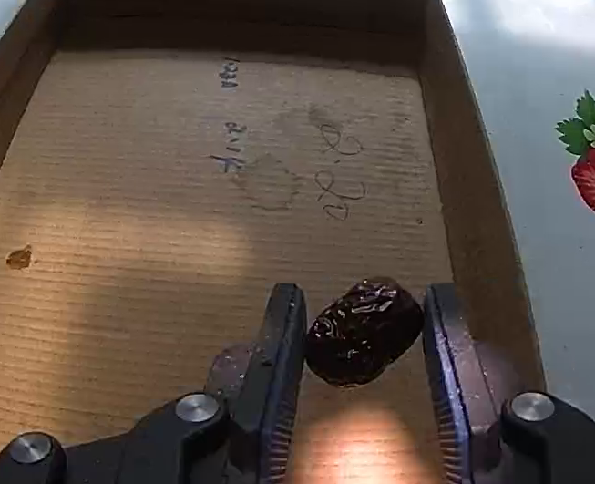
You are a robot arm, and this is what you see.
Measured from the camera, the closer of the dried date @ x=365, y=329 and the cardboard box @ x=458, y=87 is the dried date.
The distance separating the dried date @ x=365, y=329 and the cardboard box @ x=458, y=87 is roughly 14.3 centimeters.
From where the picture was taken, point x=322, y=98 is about 25.3 centimeters away.
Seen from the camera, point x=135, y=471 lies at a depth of 7.1 centimeters.
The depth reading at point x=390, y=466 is 17.1 centimeters.
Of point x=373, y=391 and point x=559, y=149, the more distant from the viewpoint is point x=559, y=149.
